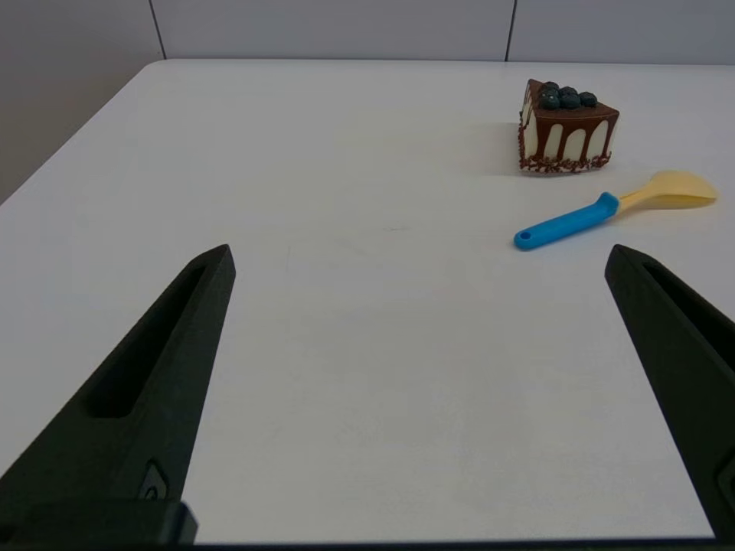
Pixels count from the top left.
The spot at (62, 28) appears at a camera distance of 56.2cm.
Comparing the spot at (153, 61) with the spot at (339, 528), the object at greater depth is the spot at (153, 61).
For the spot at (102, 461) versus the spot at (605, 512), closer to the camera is the spot at (102, 461).
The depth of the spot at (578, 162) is 37.3cm.
